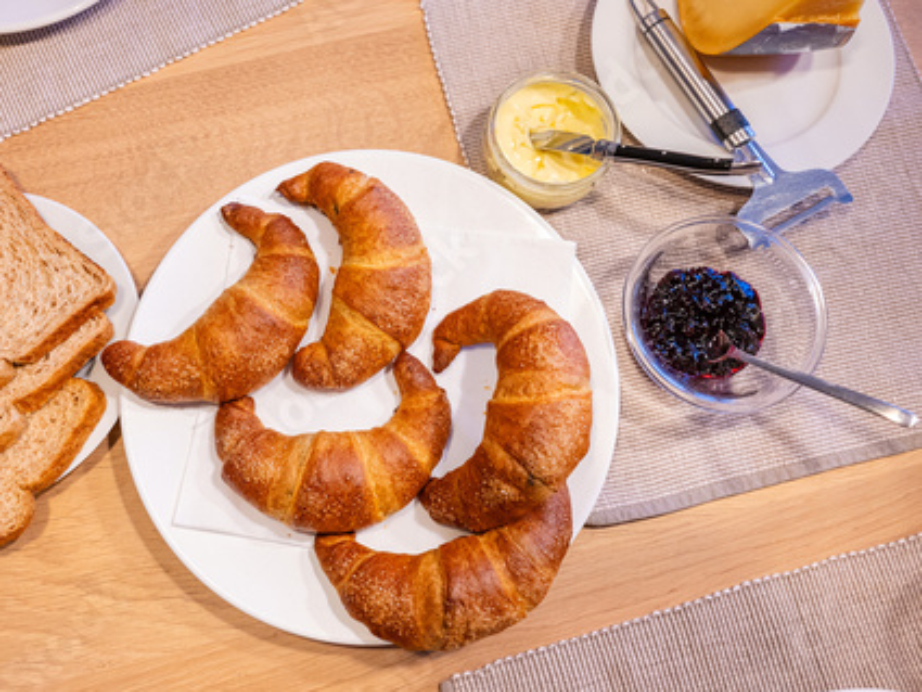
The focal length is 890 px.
> need width of the glass bowl of jam
Roughly is fine.
12cm.
> What would you say the width of the glass jar of butter is? Roughly is fine.
8cm.
> i need the depth for the glass bowl of jam
Roughly is fine.
51cm.
> I need the width of the white round plate located at (363, 406). Roughly is fine.
28cm.
> what's the real distance the sesame croissant located at (452, 580) to the glass jar of butter located at (547, 116)
Roughly is fine.
28cm.
